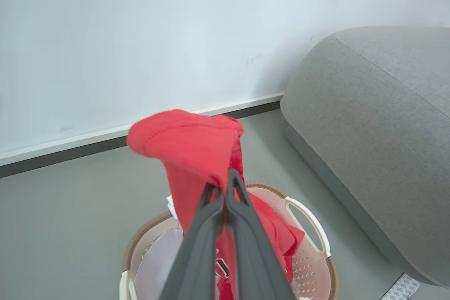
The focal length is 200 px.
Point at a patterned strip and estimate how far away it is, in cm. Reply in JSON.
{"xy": [401, 288], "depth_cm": 44.6}
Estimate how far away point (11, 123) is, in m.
0.402
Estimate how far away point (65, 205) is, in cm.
46.3
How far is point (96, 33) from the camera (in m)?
0.358
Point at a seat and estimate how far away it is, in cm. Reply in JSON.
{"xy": [390, 125], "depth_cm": 35.9}
